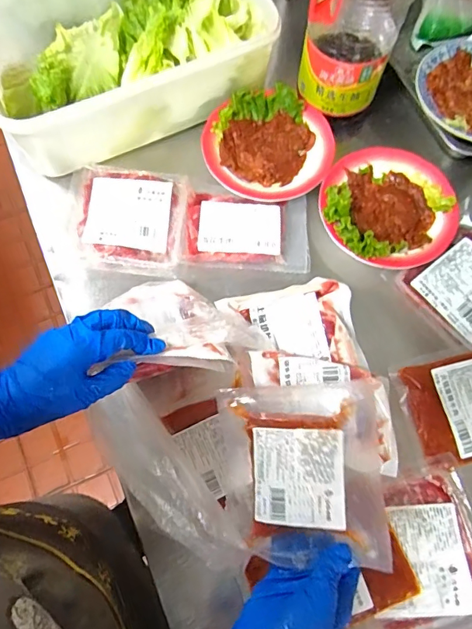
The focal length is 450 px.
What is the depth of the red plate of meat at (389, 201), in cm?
54.7
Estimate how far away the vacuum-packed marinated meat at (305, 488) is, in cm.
38.9
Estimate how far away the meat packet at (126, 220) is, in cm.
55.3
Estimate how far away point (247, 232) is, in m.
0.55
